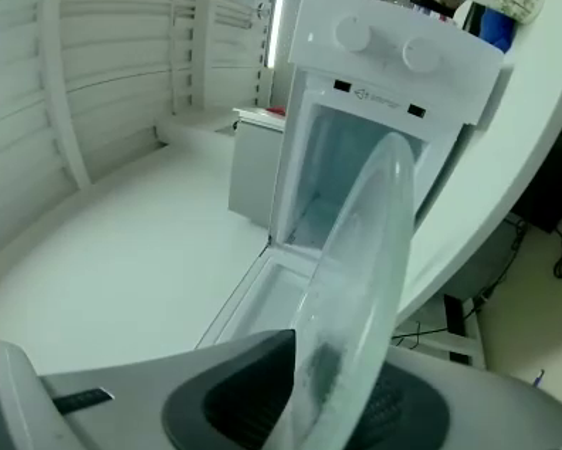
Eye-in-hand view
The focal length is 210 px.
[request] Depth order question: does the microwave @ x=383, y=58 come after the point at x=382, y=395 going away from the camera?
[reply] Yes
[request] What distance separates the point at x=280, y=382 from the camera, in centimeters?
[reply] 8.7
